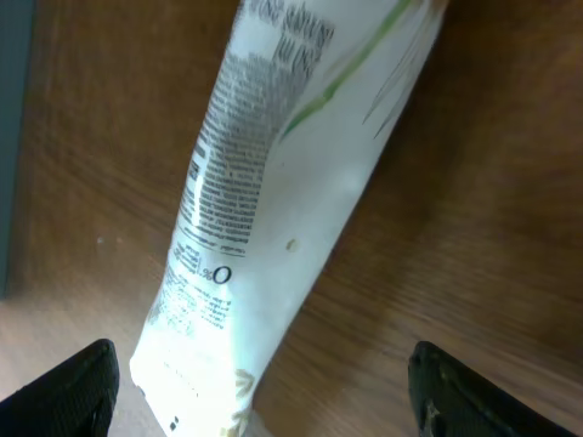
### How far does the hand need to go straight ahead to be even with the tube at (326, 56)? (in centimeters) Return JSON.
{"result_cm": 2.5}

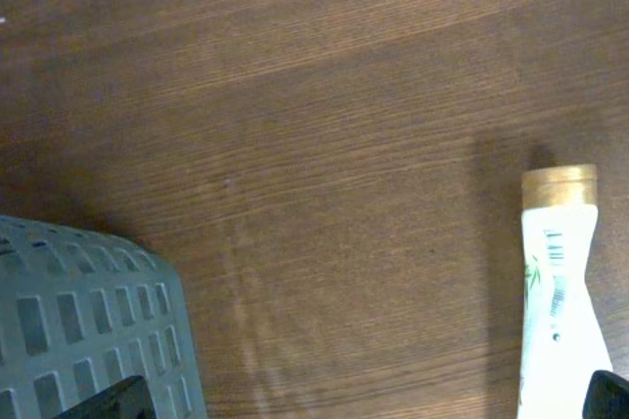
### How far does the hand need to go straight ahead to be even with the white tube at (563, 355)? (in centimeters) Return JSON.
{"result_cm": 16.3}

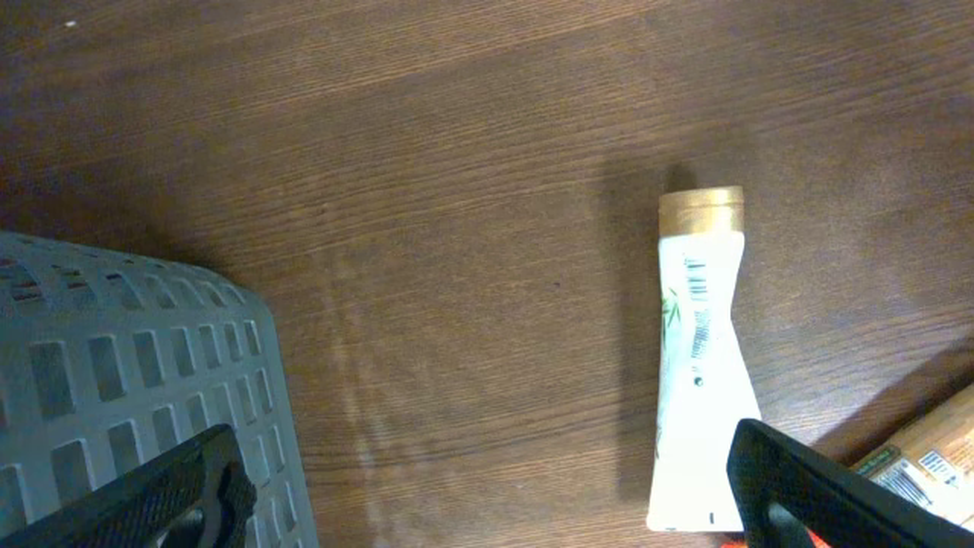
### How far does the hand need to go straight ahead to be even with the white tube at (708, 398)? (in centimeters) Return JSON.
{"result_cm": 16.3}

